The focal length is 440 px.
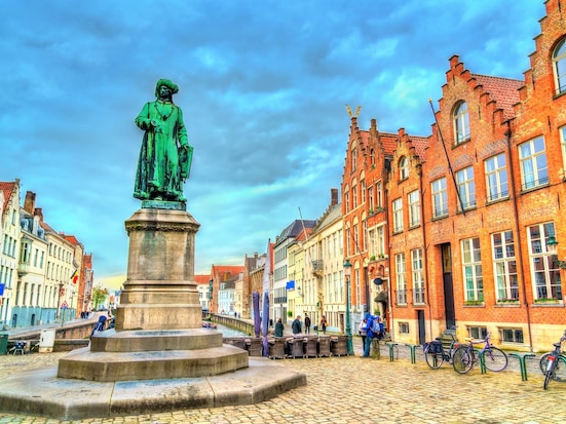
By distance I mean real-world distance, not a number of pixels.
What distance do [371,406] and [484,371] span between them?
6.02 metres

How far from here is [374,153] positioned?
31.2 m

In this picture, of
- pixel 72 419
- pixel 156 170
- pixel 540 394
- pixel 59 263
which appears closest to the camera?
pixel 72 419

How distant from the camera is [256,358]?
1234cm

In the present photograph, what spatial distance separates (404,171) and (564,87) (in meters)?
11.4

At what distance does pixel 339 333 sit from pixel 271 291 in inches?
1394

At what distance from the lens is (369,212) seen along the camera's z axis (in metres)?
31.3

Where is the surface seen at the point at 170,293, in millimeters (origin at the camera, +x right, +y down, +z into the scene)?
(-2513, 1807, 9869)

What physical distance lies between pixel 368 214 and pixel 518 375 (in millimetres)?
20514

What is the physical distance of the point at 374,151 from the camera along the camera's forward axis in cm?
3122

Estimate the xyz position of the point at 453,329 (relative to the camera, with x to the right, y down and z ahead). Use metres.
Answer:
(8.60, 5.90, 21.95)

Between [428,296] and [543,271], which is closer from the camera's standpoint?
[543,271]

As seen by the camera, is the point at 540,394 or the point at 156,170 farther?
the point at 156,170

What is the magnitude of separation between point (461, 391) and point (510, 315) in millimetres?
10502

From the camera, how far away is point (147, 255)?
10064 mm

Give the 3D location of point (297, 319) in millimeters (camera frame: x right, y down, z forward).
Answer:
(866, 6436, 26236)

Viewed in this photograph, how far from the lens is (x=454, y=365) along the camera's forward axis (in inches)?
477

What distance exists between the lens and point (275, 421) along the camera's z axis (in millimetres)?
6451

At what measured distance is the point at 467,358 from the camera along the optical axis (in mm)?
12099

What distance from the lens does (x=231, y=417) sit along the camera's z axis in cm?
664

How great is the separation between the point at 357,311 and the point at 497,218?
16210mm

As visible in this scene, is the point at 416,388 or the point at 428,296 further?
the point at 428,296

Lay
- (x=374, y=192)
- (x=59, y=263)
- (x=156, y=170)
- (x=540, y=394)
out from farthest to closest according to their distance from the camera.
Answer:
(x=59, y=263) > (x=374, y=192) > (x=156, y=170) > (x=540, y=394)
